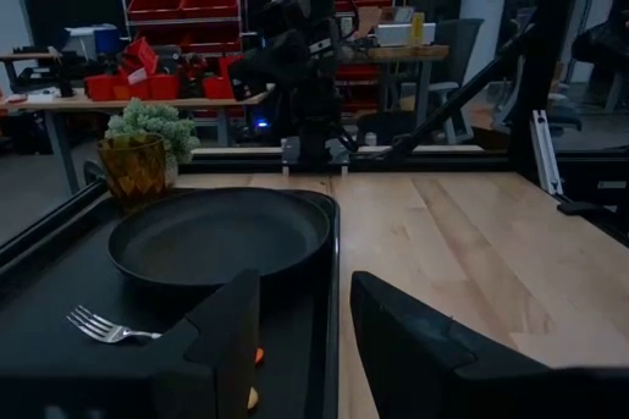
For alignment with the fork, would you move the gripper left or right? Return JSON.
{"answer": "left"}

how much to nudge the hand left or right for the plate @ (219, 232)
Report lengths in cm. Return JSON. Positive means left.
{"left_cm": 8.6}

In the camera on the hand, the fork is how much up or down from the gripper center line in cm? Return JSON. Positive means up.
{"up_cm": -15.3}

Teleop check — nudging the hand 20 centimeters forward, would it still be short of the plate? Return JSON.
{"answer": true}

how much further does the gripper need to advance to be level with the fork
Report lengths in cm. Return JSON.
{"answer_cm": 20.1}

